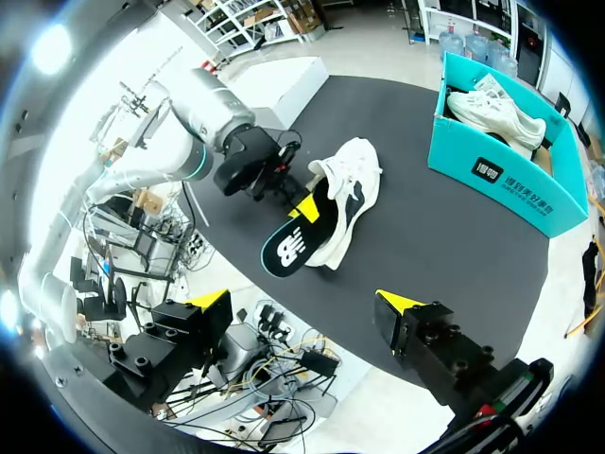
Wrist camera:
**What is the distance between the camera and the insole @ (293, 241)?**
The depth is 0.287 m.

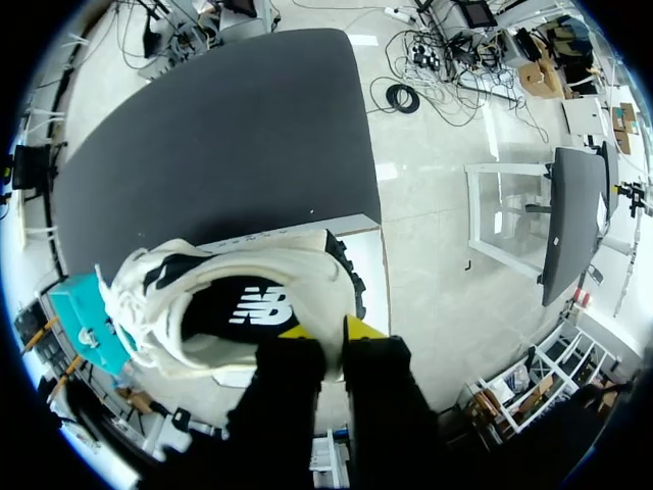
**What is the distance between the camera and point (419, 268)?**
The depth is 1.300 m.

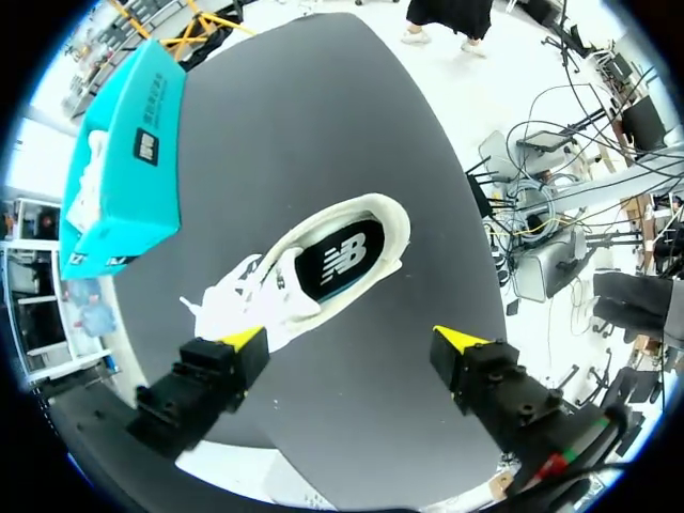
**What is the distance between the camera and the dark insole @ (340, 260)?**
The depth is 0.214 m.

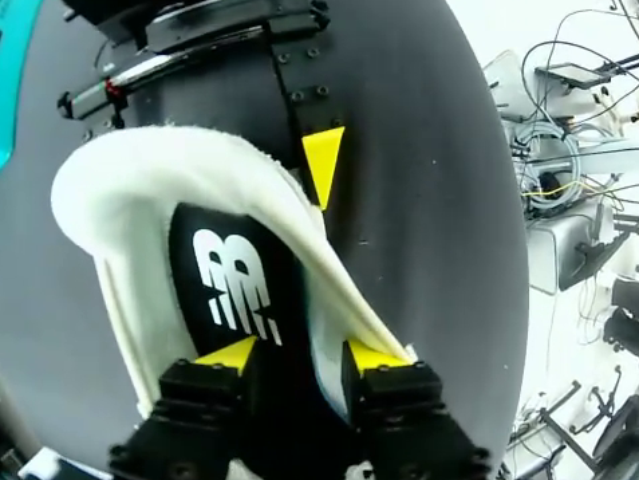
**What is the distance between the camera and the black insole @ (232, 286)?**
The depth is 0.120 m.

